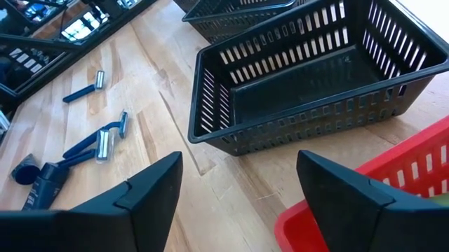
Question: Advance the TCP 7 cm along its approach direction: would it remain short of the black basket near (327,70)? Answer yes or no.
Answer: Yes

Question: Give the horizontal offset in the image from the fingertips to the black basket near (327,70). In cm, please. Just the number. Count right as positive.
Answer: 8.6

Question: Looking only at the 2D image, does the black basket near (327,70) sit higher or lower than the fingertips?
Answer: Higher

